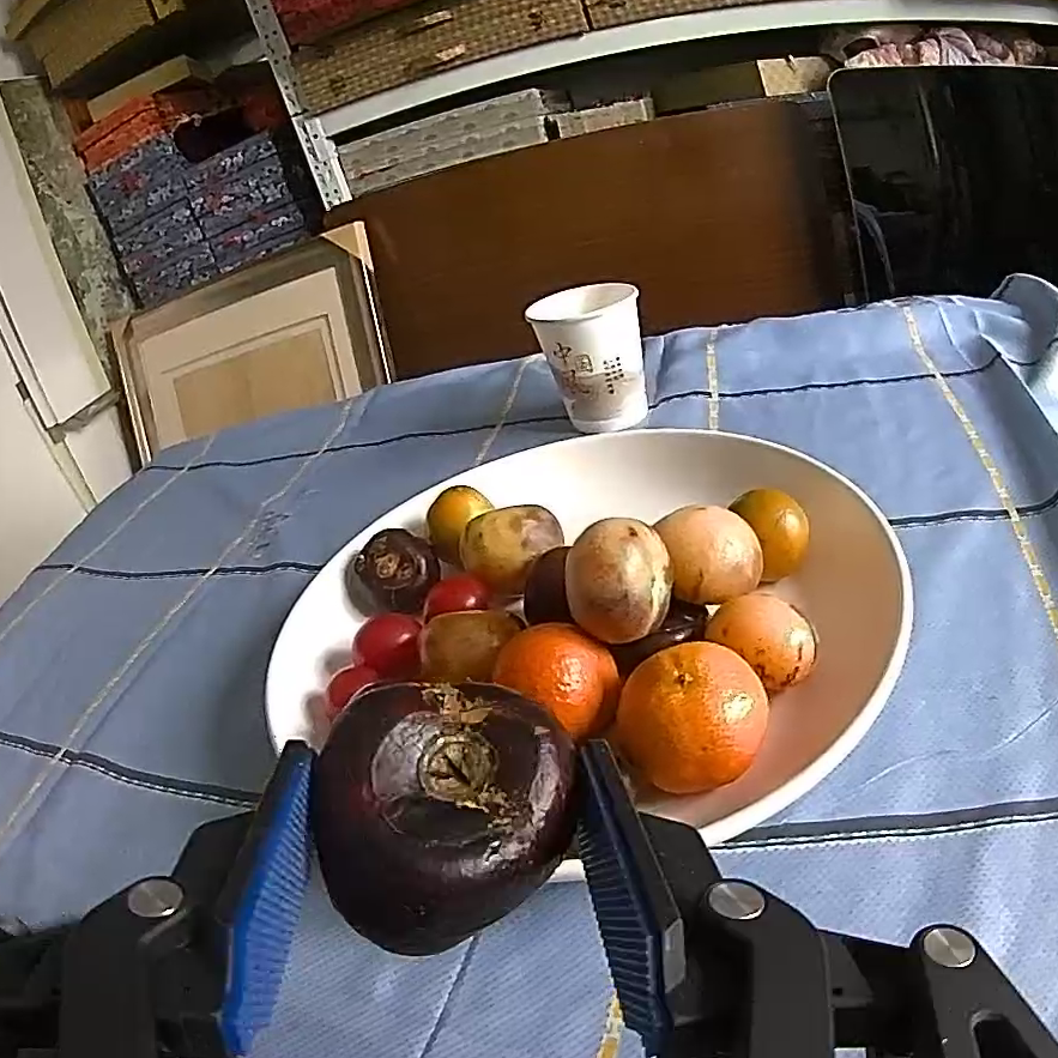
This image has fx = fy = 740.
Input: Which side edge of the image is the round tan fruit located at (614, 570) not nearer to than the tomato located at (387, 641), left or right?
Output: left
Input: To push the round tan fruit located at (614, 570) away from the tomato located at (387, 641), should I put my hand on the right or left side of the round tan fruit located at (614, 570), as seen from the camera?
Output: left
